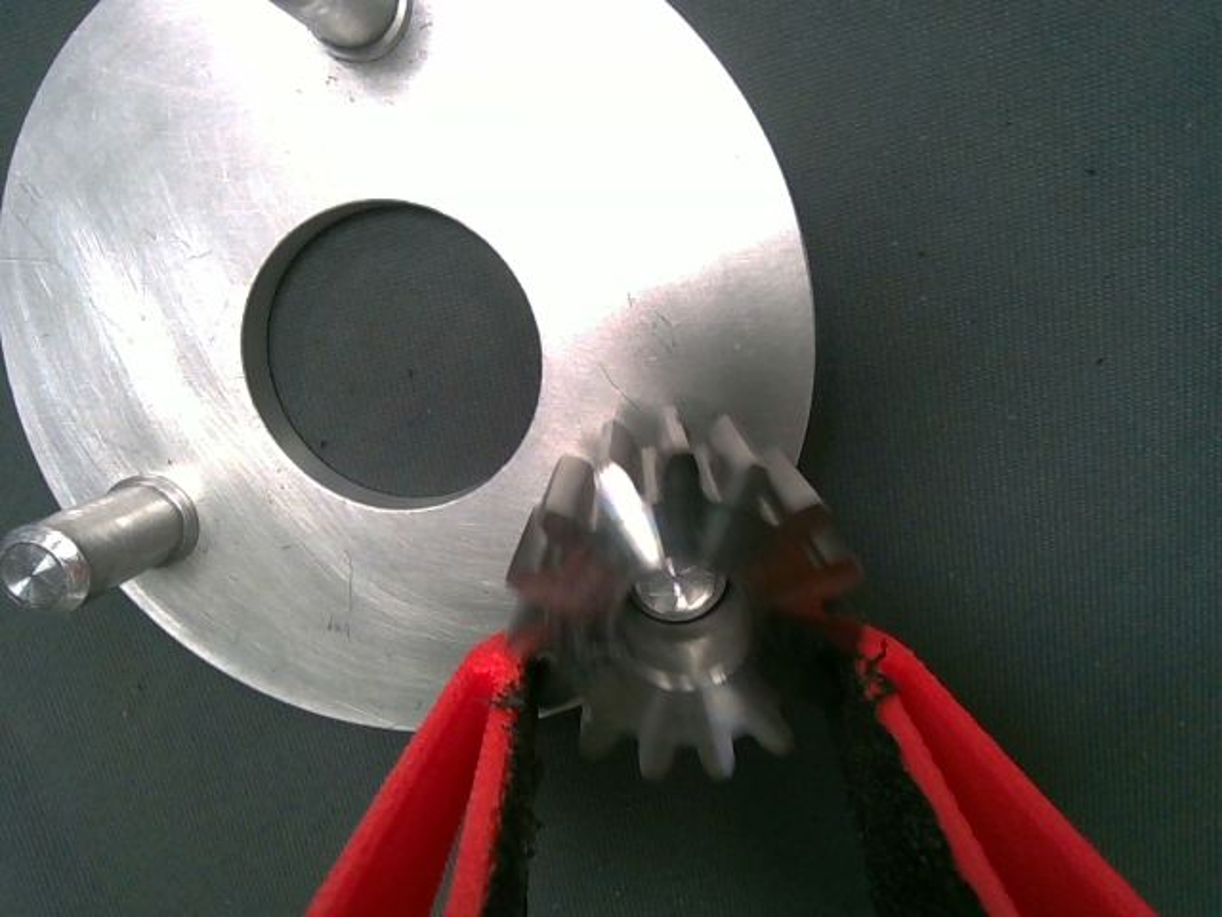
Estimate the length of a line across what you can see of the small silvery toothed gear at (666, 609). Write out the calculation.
True size ~ 4.1 cm
Edge pixels: (620, 738), (733, 424)
Size in pixels = sqrt((733 - 620)**2 + (738 - 424)**2) = 334 px
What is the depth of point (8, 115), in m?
0.121
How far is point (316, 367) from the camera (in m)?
0.127
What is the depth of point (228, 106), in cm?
11.3
